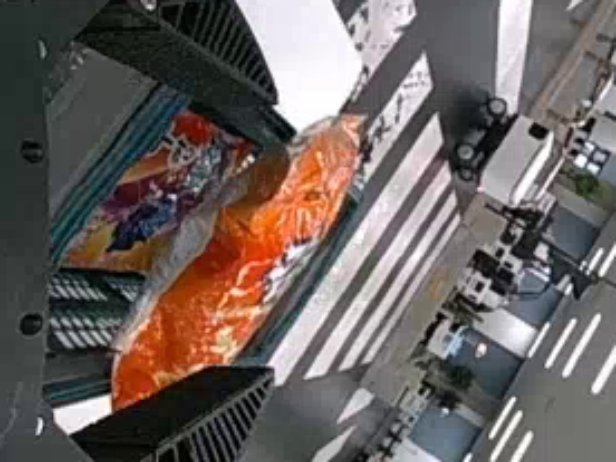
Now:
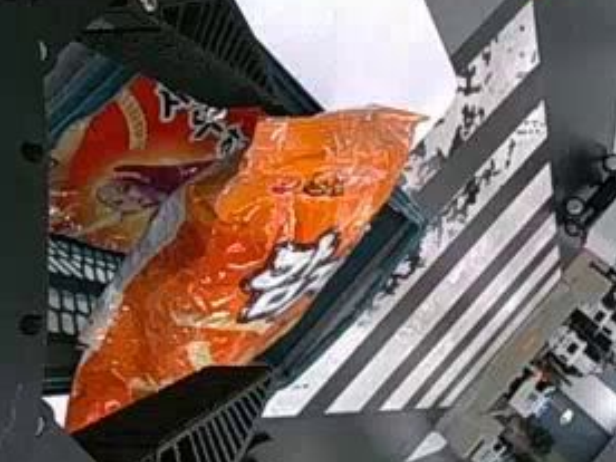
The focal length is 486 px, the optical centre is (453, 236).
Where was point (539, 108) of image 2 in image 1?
[421, 60]
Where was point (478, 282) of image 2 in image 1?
[384, 238]
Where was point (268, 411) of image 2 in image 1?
hidden
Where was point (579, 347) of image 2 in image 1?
[485, 284]
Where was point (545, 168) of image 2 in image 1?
[434, 118]
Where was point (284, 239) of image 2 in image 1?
[293, 238]
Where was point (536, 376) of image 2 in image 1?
[449, 318]
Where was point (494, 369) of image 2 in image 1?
[409, 319]
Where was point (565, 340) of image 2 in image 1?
[472, 280]
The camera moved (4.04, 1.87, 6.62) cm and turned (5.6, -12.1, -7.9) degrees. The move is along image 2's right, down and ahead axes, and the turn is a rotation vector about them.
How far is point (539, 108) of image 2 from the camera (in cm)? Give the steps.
Match in image 1: (421, 60)
Lens distortion: small
With the camera's turn undone = (421, 60) rotated by (-5.6, 12.1, 7.9) degrees = (544, 114)
Shift in y = 114 - 108 = 6 px, too small to triangulate
Depth by eye: about 263.7 cm
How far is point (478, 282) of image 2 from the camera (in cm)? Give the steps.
Match in image 1: (384, 238)
Lens distortion: small
With the camera's turn undone = (384, 238) rotated by (-5.6, 12.1, 7.9) degrees = (484, 283)
Shift in x = 484 - 478 = 6 px, too small to triangulate
Depth by eye: about 379.5 cm
